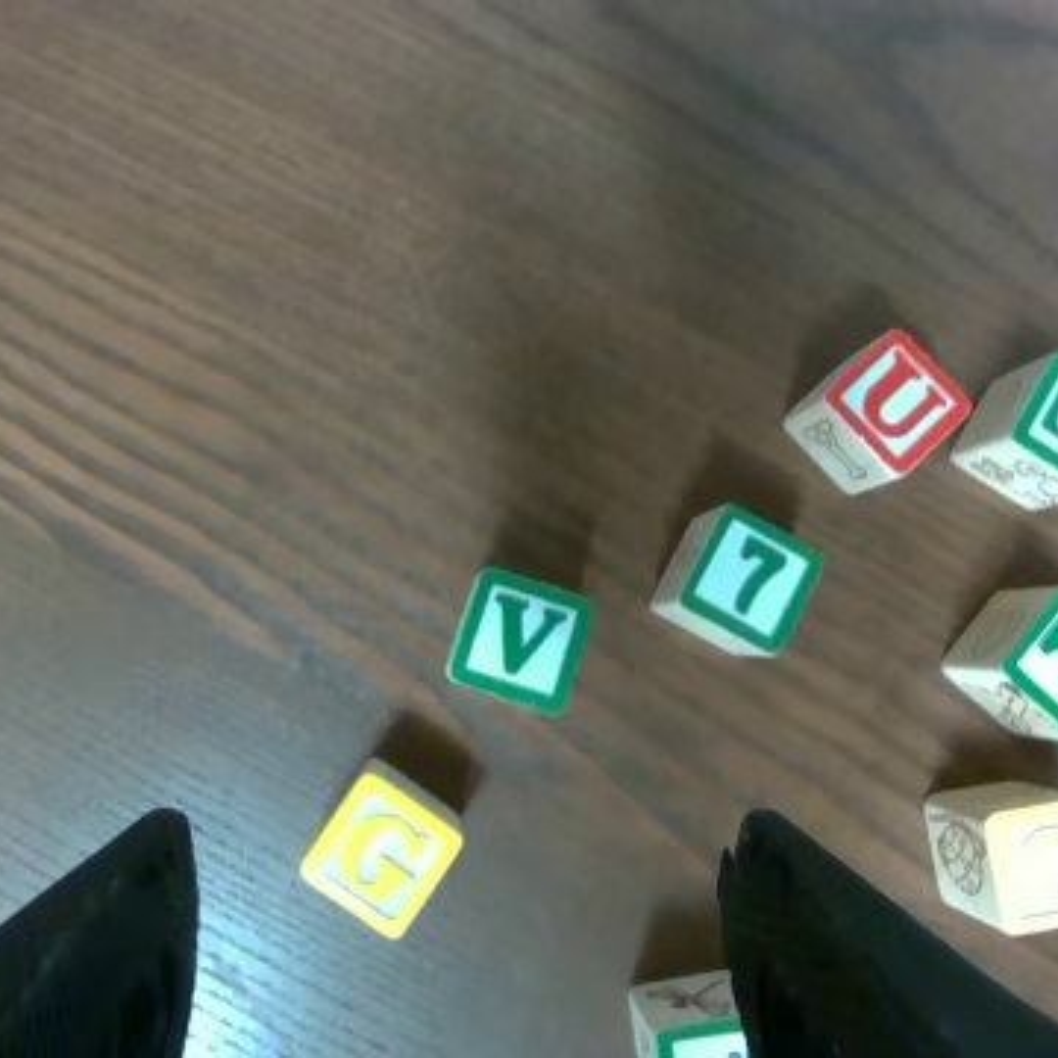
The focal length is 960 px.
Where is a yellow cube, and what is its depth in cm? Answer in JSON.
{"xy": [383, 850], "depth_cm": 23.1}
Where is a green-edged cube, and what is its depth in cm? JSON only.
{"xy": [521, 642], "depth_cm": 23.9}
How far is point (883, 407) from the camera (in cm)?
25.0
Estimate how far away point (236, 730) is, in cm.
26.2
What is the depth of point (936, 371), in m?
0.251
